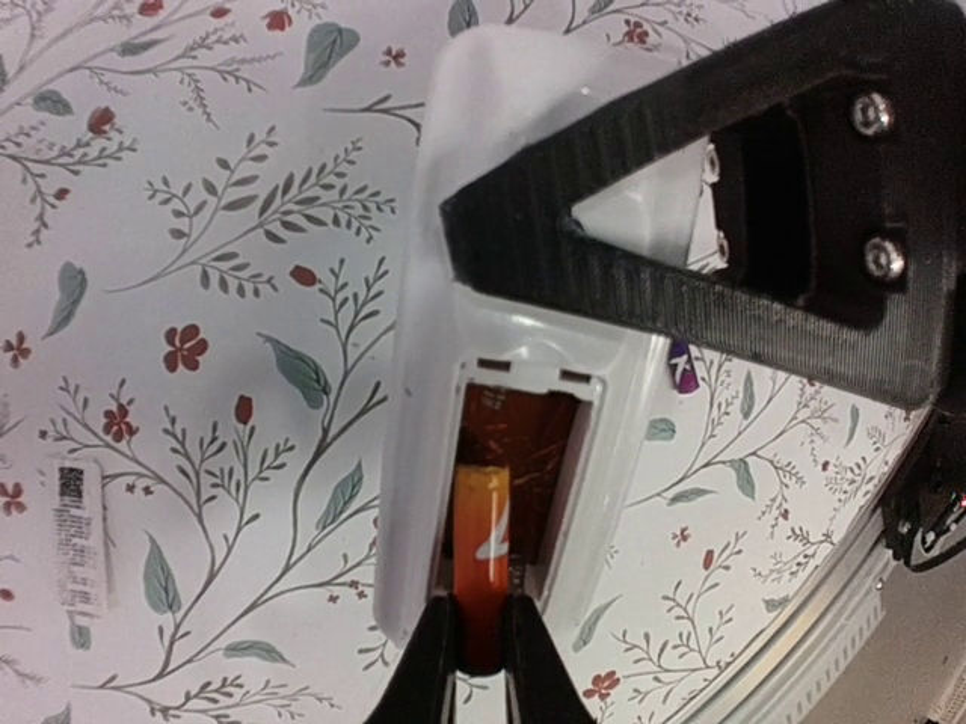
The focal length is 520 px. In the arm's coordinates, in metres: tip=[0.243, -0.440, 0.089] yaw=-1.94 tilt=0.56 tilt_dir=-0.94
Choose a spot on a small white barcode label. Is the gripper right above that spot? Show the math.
Small white barcode label: at (79, 512)
Where the gripper would land: (480, 620)
Gap right in the picture ≈ -0.118 m
Gap up in the picture ≈ -0.001 m
Picture right, in the arm's axes = (cos(yaw), sin(yaw)) = (cos(-1.94), sin(-1.94)) = (-0.361, -0.933)
Picture up, in the arm's axes = (-sin(yaw), cos(yaw)) = (0.933, -0.361)
Move = gap right × picture right + gap up × picture up = -0.118 × (-0.361, -0.933) + (-0.001) × (0.933, -0.361) = (0.042, 0.110) m
New position = tip + move = (0.243, -0.440) + (0.042, 0.110) = (0.285, -0.330) m
Length of the move = √(0.042² + 0.110²) = 0.118 m
Lined up (within 0.02 m)? 0.118 ≥ 0.02, so no
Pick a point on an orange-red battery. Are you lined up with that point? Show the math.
Orange-red battery: at (480, 489)
Where the gripper would land: (480, 620)
Gap right in the picture ≈ -0.002 m
Gap up in the picture ≈ 0.029 m
Picture right, in the arm's axes = (cos(yaw), sin(yaw)) = (cos(-1.94), sin(-1.94)) = (-0.361, -0.933)
Picture up, in the arm's axes = (-sin(yaw), cos(yaw)) = (0.933, -0.361)
Move = gap right × picture right + gap up × picture up = -0.002 × (-0.361, -0.933) + 0.029 × (0.933, -0.361) = (0.028, -0.009) m
New position = tip + move = (0.243, -0.440) + (0.028, -0.009) = (0.271, -0.449) m
Length of the move = √(0.028² + (-0.009)²) = 0.029 m
Lined up (within 0.02 m)? 0.029 ≥ 0.02, so no
